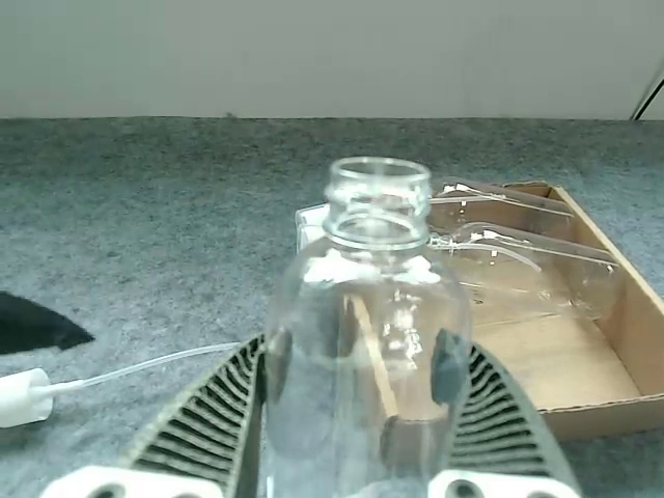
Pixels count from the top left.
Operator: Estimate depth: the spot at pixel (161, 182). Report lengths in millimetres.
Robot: 373mm.
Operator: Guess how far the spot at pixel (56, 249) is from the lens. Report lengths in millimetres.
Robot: 308mm.
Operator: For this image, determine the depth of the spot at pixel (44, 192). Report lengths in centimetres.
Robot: 35.5cm.
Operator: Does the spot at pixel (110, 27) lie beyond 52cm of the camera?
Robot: No.
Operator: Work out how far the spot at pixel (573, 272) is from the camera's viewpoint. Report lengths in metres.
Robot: 0.266m.
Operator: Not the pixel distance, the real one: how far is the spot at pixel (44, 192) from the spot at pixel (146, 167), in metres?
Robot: 0.076m.
